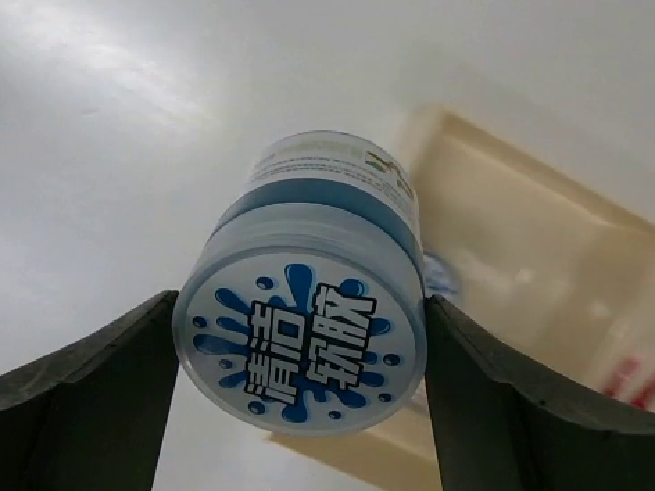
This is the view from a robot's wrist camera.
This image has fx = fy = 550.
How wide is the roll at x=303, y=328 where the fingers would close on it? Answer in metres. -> 0.06 m
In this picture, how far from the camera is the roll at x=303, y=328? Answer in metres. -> 0.12 m
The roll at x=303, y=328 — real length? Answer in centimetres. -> 8 cm
